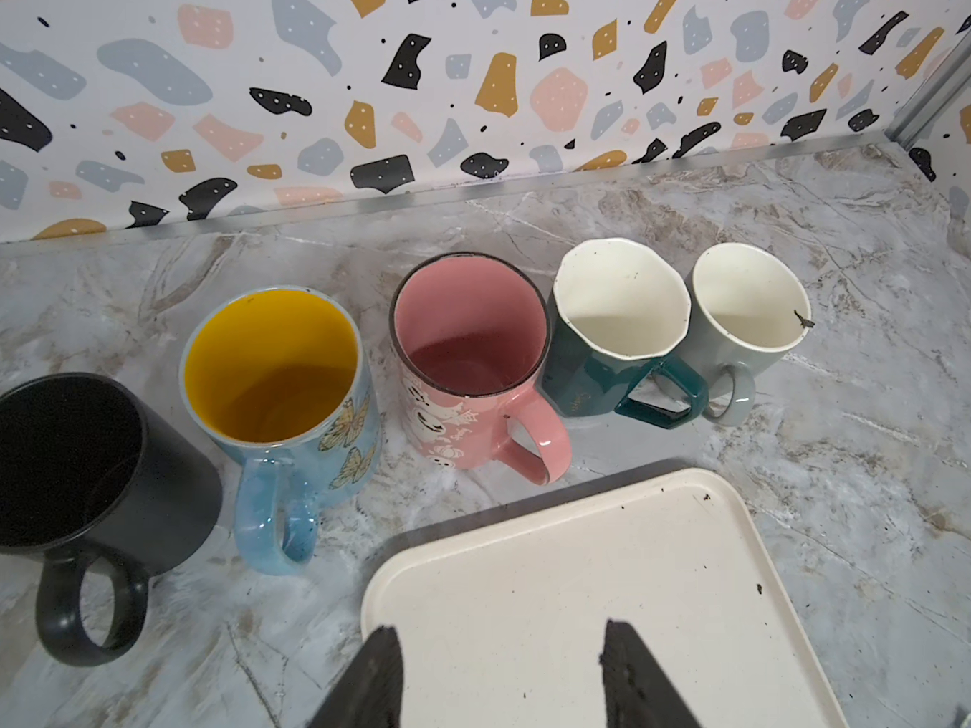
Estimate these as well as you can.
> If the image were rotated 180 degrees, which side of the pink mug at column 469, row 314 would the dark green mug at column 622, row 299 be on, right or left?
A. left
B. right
A. left
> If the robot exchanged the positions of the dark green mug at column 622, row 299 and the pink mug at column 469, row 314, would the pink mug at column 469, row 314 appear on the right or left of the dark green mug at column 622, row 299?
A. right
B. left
A. right
